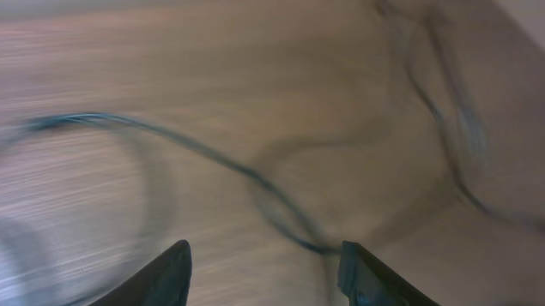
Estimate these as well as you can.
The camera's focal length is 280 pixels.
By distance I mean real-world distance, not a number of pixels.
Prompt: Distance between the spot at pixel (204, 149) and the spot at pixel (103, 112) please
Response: 8.3 cm

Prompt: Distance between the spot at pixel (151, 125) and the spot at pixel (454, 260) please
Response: 25.3 cm

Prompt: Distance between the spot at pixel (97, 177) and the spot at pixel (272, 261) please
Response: 13.3 cm

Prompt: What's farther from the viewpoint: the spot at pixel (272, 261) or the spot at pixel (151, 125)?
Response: The spot at pixel (151, 125)

